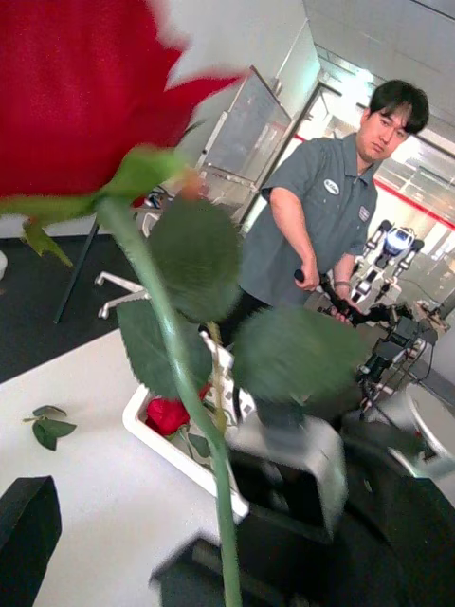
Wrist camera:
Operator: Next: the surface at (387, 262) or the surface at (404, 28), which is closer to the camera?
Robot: surface at (404, 28)
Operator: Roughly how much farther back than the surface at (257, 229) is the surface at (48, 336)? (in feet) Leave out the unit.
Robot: 1.8
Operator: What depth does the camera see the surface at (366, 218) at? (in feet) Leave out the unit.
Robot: 4.5
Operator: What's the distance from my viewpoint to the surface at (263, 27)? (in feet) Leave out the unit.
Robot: 10.5
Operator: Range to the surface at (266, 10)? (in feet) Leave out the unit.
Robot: 10.3
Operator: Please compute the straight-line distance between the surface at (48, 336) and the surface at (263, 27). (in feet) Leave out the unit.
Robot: 10.3
